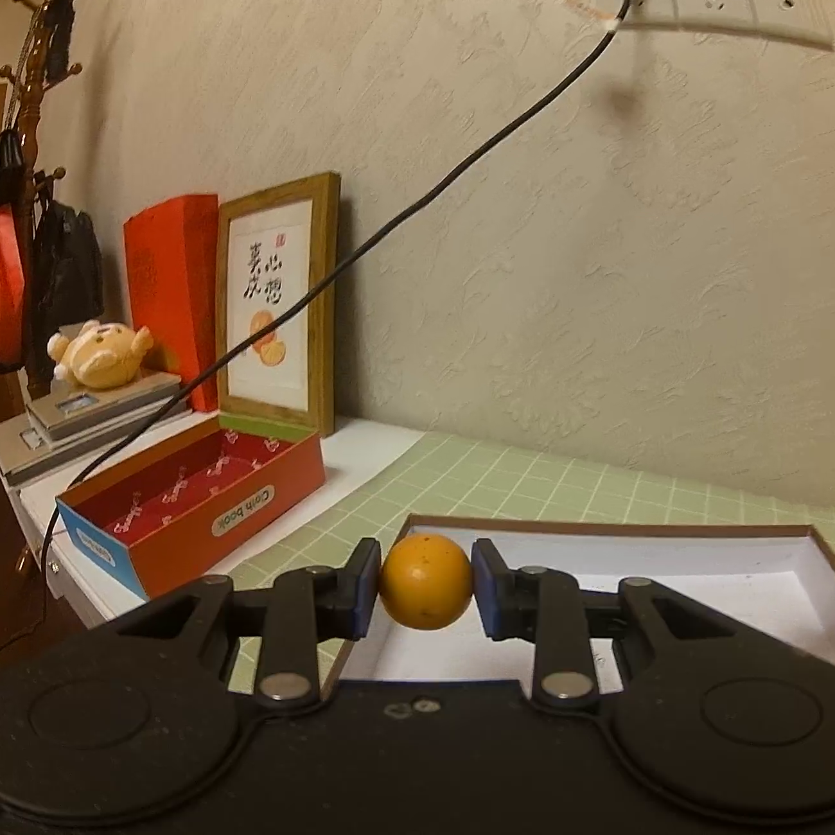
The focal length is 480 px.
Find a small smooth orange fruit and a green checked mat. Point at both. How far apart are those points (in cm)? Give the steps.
Small smooth orange fruit: at (427, 582), depth ≈ 13.7 cm
Green checked mat: at (568, 482), depth ≈ 46.5 cm
Gap in the image plane ≈ 13.9 cm
Depth gap = 46.5 − 13.7 = 32.8 cm
Total distance = √(gap in the image plane² + depth gap²) = √(13.9² + 32.8²) = 35.6 cm
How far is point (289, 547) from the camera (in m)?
0.39
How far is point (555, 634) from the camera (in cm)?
7.6
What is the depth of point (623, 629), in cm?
8.9
